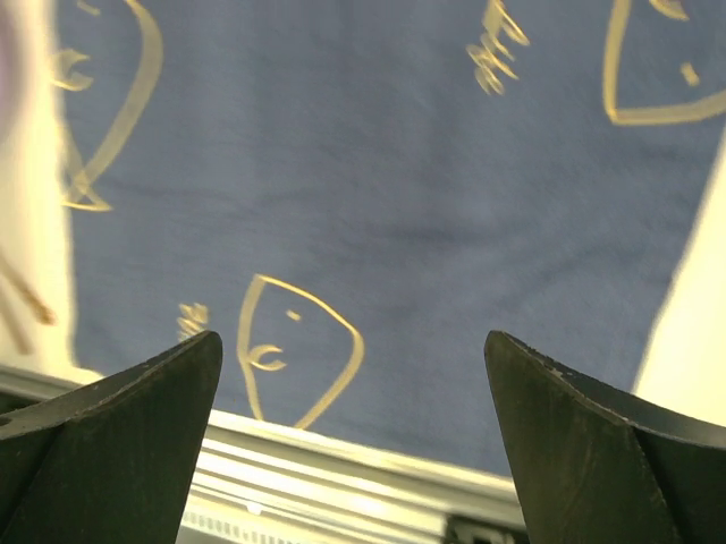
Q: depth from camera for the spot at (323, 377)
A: 41.5 cm
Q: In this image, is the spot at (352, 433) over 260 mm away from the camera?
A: yes
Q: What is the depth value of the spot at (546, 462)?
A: 10.2 cm
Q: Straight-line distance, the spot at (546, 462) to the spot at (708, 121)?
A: 29.5 cm
